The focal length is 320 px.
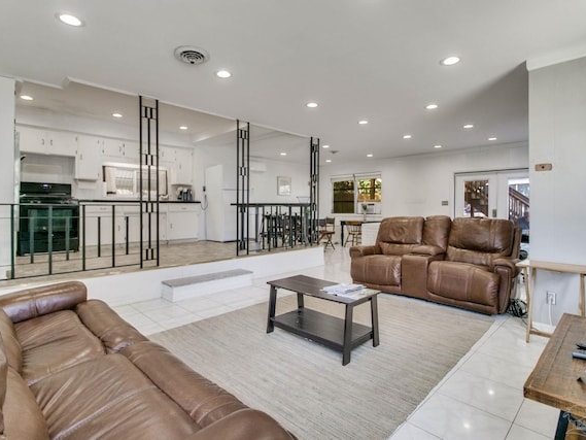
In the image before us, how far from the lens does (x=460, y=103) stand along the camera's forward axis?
171 inches

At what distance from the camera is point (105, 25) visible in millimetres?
2505

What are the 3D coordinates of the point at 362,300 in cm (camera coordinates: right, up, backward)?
(54, -63, -252)

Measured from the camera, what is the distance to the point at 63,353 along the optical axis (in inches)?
60.7

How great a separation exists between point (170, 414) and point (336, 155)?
813 cm

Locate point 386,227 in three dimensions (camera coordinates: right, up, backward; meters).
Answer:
(1.44, -0.11, -4.93)

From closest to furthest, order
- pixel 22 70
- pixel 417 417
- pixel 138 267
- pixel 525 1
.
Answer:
pixel 417 417, pixel 525 1, pixel 22 70, pixel 138 267

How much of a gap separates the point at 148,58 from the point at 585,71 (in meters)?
3.95

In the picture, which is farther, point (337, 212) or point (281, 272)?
point (337, 212)

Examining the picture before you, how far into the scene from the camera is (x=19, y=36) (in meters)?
2.69

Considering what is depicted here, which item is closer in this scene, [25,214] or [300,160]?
[25,214]

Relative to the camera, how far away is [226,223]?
738cm

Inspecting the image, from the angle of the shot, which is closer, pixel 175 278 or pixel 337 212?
pixel 175 278

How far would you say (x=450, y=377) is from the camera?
7.27 feet

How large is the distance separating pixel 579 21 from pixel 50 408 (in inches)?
156

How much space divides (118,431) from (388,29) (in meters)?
2.99

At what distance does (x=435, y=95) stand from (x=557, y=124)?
1.46 metres

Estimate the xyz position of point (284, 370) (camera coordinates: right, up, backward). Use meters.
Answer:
(-0.06, -1.09, -2.31)

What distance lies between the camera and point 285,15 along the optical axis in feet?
7.84

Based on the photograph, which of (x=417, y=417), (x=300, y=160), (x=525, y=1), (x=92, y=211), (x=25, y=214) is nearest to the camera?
(x=417, y=417)

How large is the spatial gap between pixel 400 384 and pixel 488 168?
686cm

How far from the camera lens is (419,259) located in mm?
3984

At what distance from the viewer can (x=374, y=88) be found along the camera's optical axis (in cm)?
382
